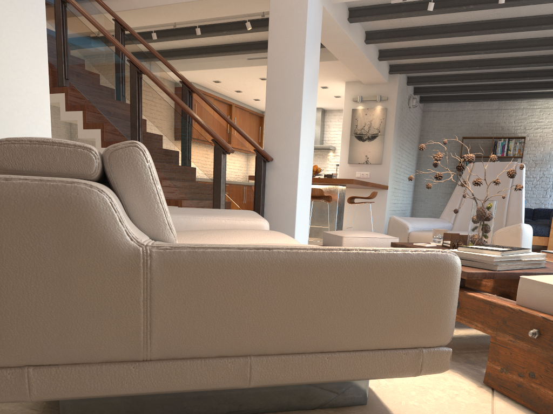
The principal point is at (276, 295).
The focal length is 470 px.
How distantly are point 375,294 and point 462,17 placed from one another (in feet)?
21.7

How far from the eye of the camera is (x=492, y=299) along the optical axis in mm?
1686

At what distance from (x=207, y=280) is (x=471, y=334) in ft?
5.82

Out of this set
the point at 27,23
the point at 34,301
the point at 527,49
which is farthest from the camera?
the point at 527,49

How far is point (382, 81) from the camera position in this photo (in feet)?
27.8

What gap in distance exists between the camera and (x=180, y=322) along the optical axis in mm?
1005

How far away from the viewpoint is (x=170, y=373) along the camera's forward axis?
3.36 feet

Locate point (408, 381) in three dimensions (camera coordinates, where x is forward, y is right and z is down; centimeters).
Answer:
(169, 48, 31)

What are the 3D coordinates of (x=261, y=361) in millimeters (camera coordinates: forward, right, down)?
(1079, -34, 153)

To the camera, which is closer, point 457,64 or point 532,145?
point 457,64

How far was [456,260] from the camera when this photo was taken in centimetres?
118

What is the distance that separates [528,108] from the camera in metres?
10.6

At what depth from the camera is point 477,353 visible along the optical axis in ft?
6.76

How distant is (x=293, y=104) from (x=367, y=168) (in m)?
4.21

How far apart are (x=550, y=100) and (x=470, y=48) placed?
4532mm

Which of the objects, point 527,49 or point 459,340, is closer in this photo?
point 459,340

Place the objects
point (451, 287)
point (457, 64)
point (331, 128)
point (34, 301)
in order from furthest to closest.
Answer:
point (331, 128) → point (457, 64) → point (451, 287) → point (34, 301)

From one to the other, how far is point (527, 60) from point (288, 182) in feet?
17.2

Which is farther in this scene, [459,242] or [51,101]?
[51,101]

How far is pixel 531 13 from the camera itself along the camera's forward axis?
5.94m

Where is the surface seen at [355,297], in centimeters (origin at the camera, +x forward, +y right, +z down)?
(111, 19, 1)

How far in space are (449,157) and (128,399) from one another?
1175 cm

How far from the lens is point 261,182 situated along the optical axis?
5.35m
